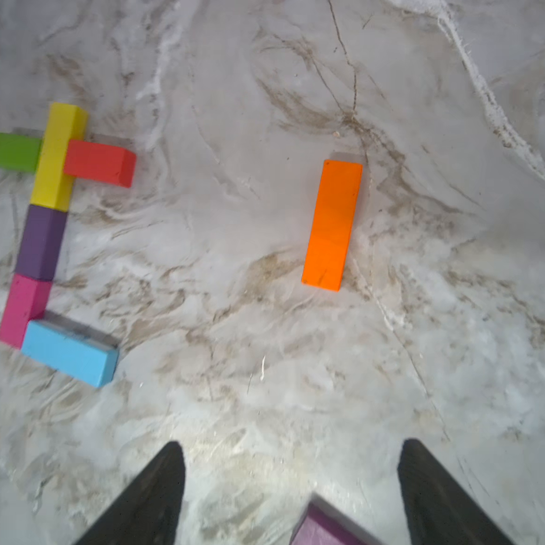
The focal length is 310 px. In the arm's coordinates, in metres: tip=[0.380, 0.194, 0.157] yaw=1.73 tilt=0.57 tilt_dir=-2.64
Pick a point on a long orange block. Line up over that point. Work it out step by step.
Long orange block: pixel (342, 173)
Where the gripper would land: (336, 364)
Offset right in the image ≈ 0.005 m
Offset up in the image ≈ 0.132 m
Image right, in the arm's axes = (cos(yaw), sin(yaw)) = (cos(1.73), sin(1.73)) = (-0.159, 0.987)
Image up, in the arm's axes = (-sin(yaw), cos(yaw)) = (-0.987, -0.159)
Move = offset right × image right + offset up × image up = 0.005 × (-0.159, 0.987) + 0.132 × (-0.987, -0.159) = (-0.131, -0.016) m
Target = tip + move = (0.380, 0.194) + (-0.131, -0.016) = (0.249, 0.178) m
Distance to move = √((-0.131)² + (-0.016)²) = 0.132 m
Lined up to begin with (within 0.02 m)? 0.132 ≥ 0.02, so no
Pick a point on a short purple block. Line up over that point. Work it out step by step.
Short purple block: pixel (323, 541)
Where the gripper would land: (336, 364)
Offset right in the image ≈ -0.009 m
Offset up in the image ≈ -0.113 m
Image right, in the arm's axes = (cos(yaw), sin(yaw)) = (cos(1.73), sin(1.73)) = (-0.159, 0.987)
Image up, in the arm's axes = (-sin(yaw), cos(yaw)) = (-0.987, -0.159)
Move = offset right × image right + offset up × image up = -0.009 × (-0.159, 0.987) + (-0.113) × (-0.987, -0.159) = (0.113, 0.009) m
Target = tip + move = (0.380, 0.194) + (0.113, 0.009) = (0.493, 0.203) m
Distance to move = √(0.113² + 0.009²) = 0.113 m
Lined up to begin with (within 0.02 m)? 0.113 ≥ 0.02, so no
